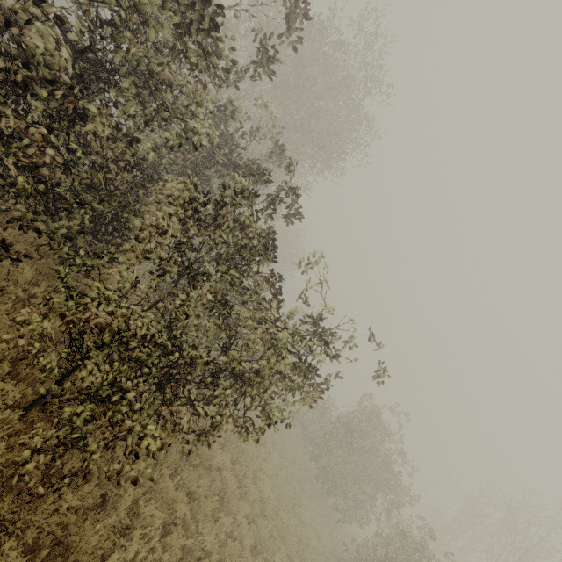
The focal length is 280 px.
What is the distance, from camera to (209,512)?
24.3 feet

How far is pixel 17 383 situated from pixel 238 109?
7.18 meters

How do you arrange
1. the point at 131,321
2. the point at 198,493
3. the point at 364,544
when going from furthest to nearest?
the point at 364,544
the point at 198,493
the point at 131,321

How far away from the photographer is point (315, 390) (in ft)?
18.1

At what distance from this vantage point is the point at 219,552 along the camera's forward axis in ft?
23.0

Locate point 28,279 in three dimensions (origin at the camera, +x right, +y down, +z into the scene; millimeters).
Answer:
(-5426, -28, 6039)

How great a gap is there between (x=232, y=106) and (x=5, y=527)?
817 centimetres

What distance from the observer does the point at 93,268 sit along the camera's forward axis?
417 cm

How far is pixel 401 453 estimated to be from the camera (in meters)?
16.8

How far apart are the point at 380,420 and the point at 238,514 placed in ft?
48.8

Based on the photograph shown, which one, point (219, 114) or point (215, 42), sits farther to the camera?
point (219, 114)

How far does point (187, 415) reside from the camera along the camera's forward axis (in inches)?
149

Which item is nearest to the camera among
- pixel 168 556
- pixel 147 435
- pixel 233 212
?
pixel 147 435

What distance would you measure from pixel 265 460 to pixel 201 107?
14321mm

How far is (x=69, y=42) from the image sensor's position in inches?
190

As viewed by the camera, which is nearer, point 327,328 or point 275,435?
point 327,328

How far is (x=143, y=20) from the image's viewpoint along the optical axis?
13.1 ft

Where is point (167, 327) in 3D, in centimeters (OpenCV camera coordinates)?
(-200, 83, 495)

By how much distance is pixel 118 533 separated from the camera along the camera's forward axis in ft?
15.6

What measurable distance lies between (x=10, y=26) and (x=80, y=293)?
11.1 ft

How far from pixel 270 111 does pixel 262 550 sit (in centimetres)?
1309

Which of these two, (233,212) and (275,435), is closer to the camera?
(233,212)

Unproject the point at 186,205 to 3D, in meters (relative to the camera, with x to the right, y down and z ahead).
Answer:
(-1.47, -1.17, 4.37)
